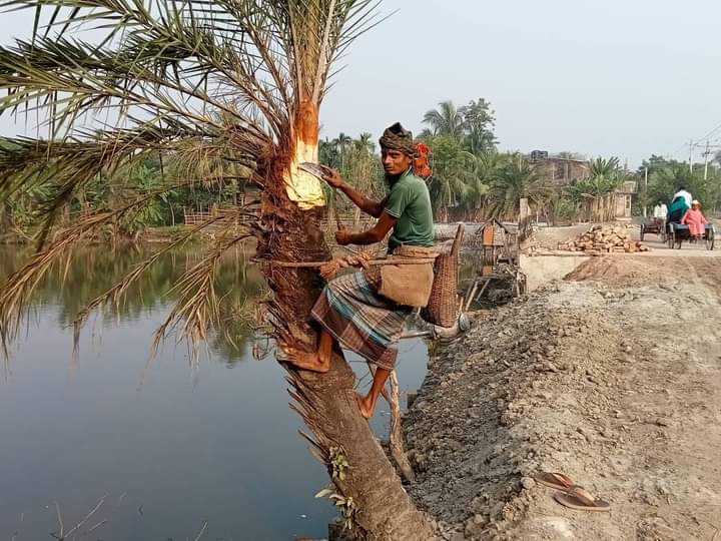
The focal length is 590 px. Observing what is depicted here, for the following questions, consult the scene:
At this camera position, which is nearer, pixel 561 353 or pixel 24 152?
pixel 24 152

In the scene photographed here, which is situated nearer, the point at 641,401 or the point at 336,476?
the point at 336,476

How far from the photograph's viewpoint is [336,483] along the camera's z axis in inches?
135

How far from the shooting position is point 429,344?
1502 centimetres

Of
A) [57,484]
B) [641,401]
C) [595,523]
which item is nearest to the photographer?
[595,523]

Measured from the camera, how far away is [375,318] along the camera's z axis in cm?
331

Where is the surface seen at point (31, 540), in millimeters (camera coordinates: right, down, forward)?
(-3945, 3236, 7133)

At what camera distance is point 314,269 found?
3293mm

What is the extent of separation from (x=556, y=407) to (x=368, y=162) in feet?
11.2

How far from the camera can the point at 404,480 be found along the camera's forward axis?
700 cm

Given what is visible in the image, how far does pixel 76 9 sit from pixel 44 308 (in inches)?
635

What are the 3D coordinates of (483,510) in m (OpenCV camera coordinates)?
(0.94, 1.83, 4.54)

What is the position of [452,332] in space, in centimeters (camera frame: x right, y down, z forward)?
(191, 129, 1242)

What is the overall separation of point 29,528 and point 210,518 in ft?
7.19

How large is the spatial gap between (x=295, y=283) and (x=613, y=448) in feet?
12.3

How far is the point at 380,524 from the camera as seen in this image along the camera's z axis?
11.3 ft

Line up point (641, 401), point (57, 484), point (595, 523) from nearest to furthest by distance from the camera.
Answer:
point (595, 523) < point (641, 401) < point (57, 484)

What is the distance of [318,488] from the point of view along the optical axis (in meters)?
8.24

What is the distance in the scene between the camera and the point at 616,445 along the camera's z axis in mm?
5477

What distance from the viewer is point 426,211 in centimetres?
327

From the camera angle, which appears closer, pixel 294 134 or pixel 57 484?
pixel 294 134

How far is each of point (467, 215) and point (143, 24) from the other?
36.2m

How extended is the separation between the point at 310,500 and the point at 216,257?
5.65 m
